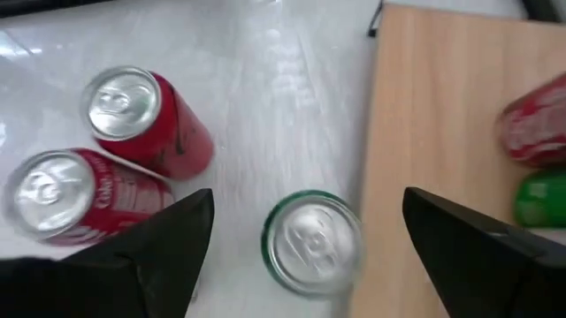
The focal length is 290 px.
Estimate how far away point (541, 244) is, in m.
0.064
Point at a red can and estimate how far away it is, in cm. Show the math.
Location: (533, 117)
Opposite edges: (532, 91), (532, 165)
Apparent size = 165 - 91 = 74 px
Real size ~ 5.9 cm
Distance = focal length * real size / apparent size = 290 * 5.9 / 74 = 23.1 cm
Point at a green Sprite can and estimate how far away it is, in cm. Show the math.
Location: (311, 235)
Opposite edges: (304, 191), (319, 297)
Apparent size = sqrt((319 - 304)**2 + (297 - 191)**2) = 107 px
Real size ~ 5.9 cm
Distance = focal length * real size / apparent size = 290 * 5.9 / 107 = 16.0 cm
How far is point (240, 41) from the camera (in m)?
0.336
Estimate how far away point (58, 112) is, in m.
0.317
